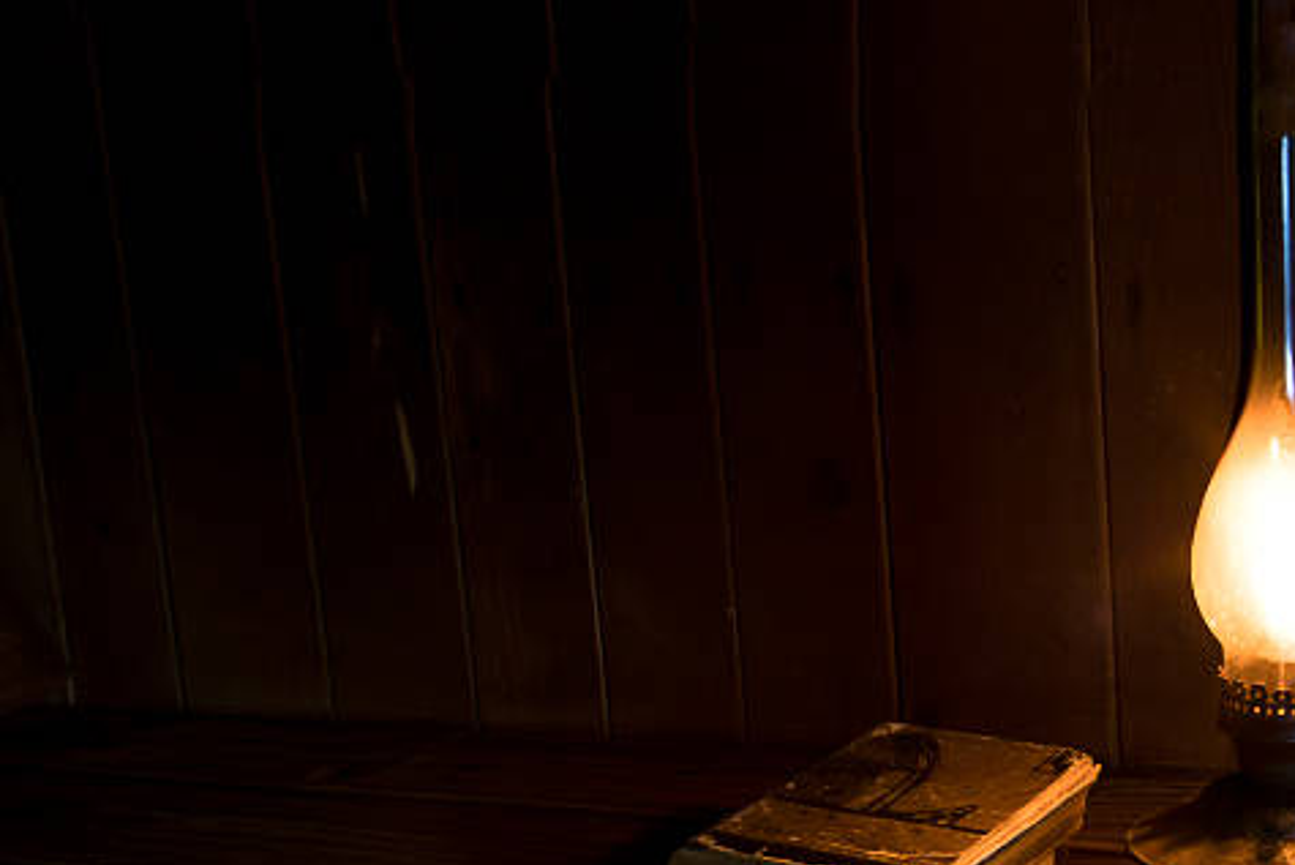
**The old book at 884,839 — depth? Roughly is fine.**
1.1 m

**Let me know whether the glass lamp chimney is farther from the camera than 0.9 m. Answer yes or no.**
yes

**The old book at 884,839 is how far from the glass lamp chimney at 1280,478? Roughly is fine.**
0.2 m

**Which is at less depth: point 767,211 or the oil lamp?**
the oil lamp

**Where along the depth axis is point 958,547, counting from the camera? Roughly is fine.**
1.5 m

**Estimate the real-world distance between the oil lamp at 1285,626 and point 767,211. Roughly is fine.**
0.5 m

